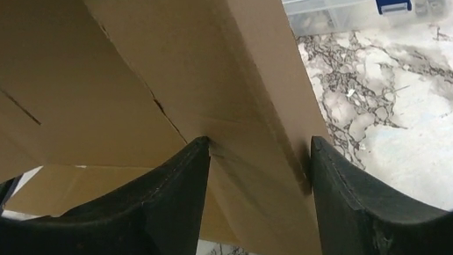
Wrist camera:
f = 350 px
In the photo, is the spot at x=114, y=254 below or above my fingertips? Below
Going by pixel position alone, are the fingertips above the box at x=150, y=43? No
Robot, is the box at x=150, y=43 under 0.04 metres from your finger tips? No
